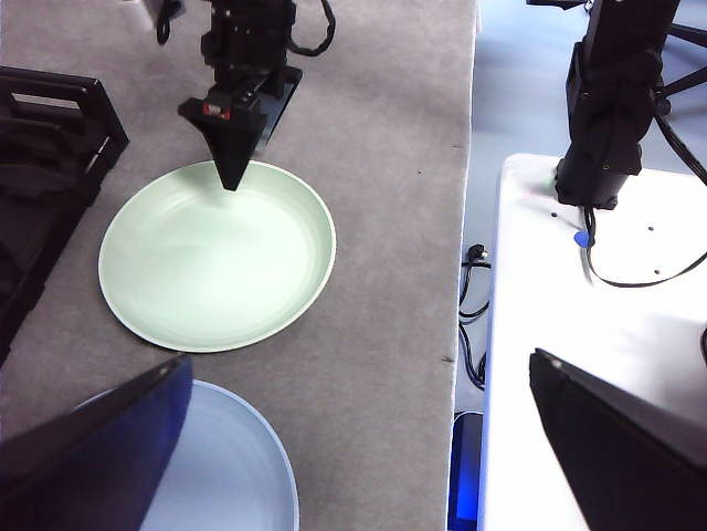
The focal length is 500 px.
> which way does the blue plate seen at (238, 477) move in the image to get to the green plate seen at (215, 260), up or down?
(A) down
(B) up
B
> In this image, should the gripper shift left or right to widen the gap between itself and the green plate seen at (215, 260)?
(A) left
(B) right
B
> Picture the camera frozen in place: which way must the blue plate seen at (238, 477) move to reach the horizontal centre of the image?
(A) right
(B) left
A
